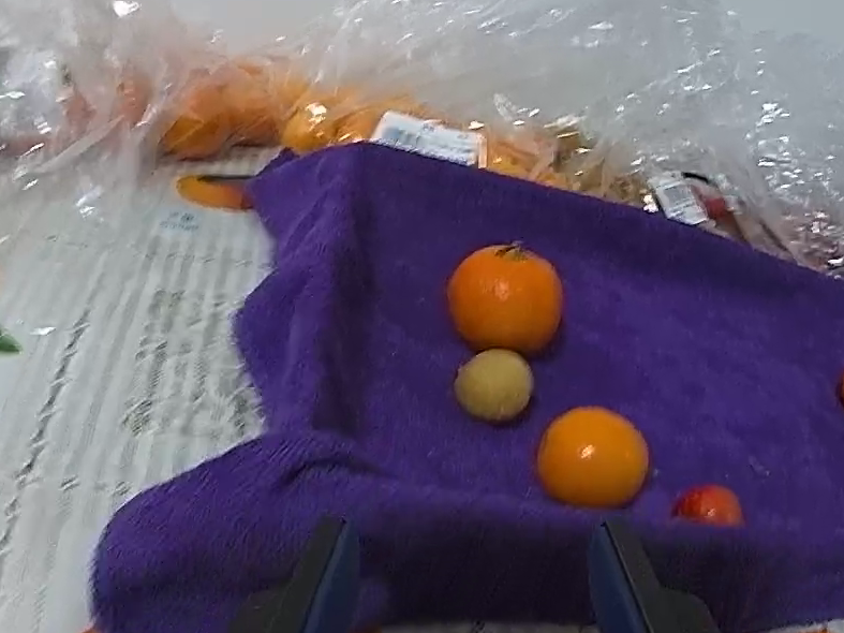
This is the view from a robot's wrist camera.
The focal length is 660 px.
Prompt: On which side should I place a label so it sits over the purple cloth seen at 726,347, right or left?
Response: right

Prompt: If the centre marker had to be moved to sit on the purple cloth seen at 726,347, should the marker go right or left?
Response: right

